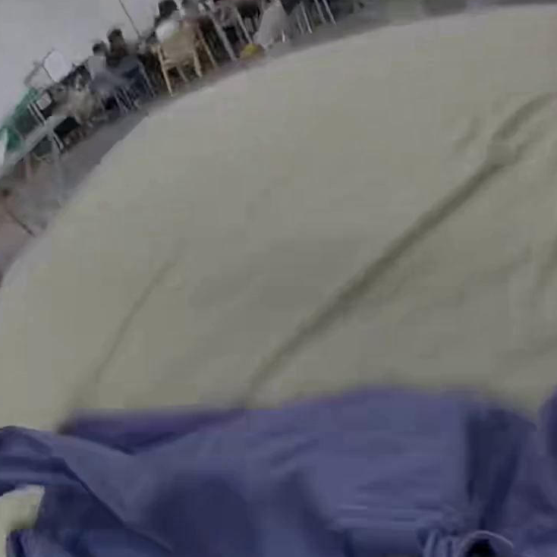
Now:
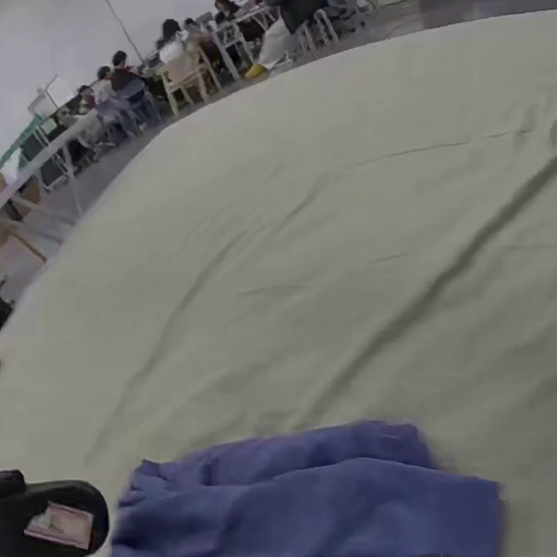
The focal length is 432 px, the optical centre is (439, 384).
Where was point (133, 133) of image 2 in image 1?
[127, 109]
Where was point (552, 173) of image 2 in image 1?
[489, 176]
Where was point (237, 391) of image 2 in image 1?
[186, 376]
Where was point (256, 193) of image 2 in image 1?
[223, 186]
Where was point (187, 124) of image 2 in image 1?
[176, 108]
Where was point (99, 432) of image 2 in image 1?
[71, 409]
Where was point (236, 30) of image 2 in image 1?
[233, 10]
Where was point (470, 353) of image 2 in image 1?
[380, 349]
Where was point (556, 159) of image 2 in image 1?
[496, 162]
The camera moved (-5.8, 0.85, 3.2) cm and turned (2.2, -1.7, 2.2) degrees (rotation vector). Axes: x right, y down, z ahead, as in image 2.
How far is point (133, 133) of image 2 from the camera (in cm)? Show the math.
In image 1: (127, 109)
Lens distortion: too large to triangulate
Depth ≈ 459.5 cm
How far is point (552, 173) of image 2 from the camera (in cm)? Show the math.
In image 1: (489, 176)
Lens distortion: too large to triangulate
Depth ≈ 39.5 cm
